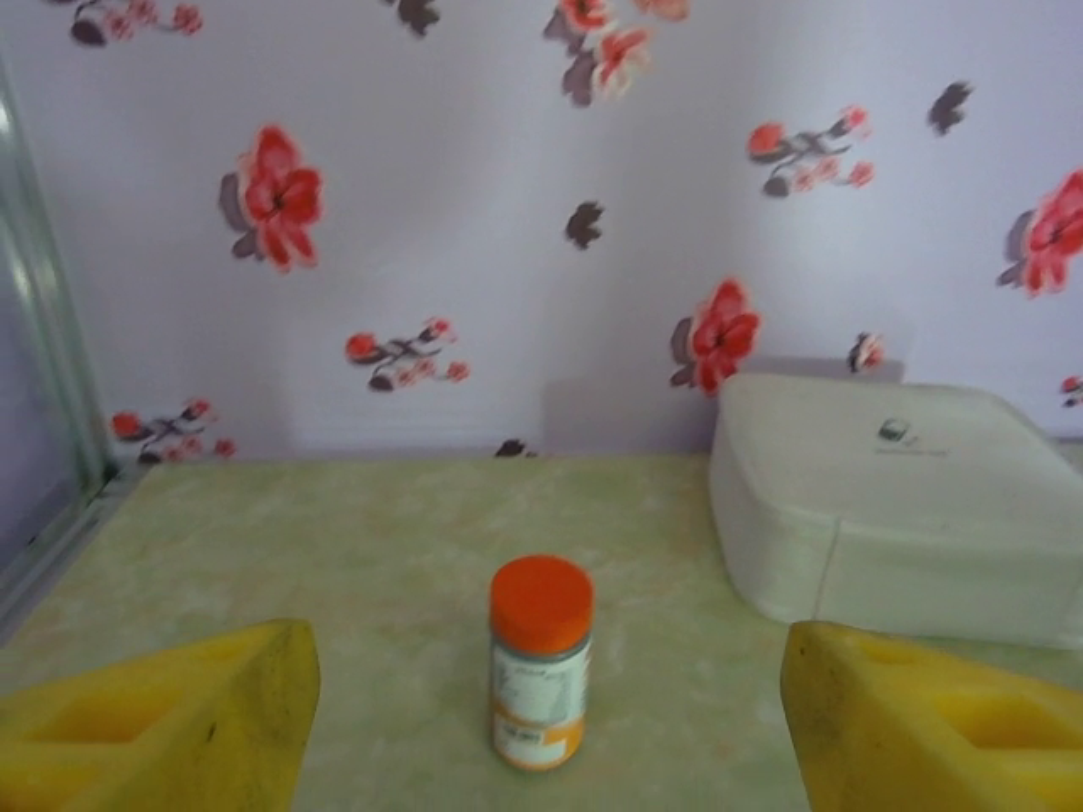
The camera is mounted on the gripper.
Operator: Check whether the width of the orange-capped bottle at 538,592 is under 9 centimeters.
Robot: Yes.
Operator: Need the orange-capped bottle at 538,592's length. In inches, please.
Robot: Looks like 4.5 inches.
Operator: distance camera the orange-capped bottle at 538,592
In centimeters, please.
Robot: Approximately 32.5 centimeters.
